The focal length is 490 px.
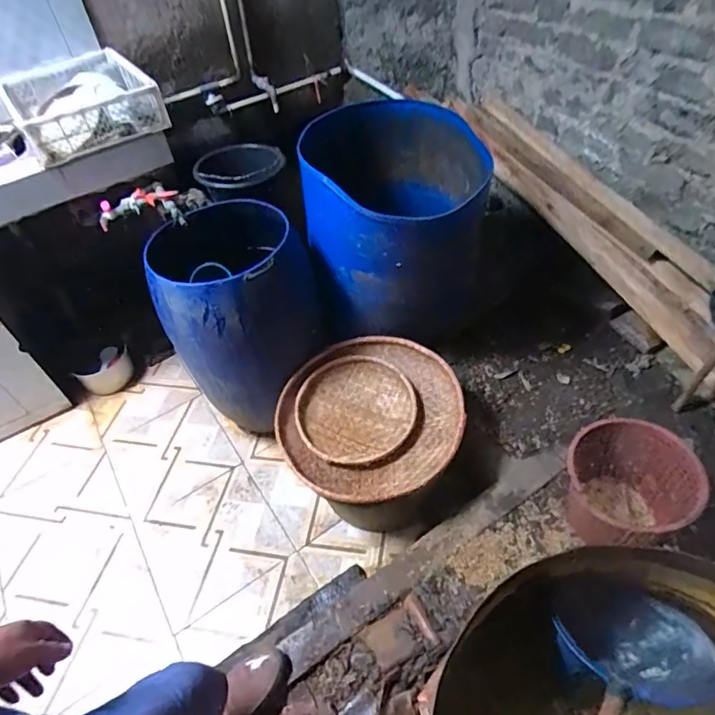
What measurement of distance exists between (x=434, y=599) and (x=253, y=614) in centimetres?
54.5

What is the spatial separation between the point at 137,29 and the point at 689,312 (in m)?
2.17

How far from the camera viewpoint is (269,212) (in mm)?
1524

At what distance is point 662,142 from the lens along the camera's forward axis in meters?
1.42

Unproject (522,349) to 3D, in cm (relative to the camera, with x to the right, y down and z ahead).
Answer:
(59.4, -2.9, 175.7)

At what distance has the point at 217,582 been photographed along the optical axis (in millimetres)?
1484

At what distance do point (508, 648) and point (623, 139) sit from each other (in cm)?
147.5

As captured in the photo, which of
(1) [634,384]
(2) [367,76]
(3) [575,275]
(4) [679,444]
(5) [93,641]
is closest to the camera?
(4) [679,444]

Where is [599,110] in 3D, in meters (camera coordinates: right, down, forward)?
(0.757, -0.772, 1.523)

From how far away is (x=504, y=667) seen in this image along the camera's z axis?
99.0cm

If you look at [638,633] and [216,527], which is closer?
[638,633]

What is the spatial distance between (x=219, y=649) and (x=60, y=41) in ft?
6.45

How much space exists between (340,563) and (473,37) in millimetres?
1961

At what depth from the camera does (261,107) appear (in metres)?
2.18

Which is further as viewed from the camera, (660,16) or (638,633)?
(660,16)

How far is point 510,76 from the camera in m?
1.82

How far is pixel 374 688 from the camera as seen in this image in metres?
1.13

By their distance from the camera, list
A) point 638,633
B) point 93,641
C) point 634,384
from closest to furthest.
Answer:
point 638,633 < point 93,641 < point 634,384

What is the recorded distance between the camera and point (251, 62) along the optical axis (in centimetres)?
225.9

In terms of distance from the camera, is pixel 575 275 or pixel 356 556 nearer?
pixel 356 556

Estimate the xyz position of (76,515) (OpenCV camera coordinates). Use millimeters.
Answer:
(-970, 544, 1681)

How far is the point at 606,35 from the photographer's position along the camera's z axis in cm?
141.1

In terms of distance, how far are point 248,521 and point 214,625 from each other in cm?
31.7
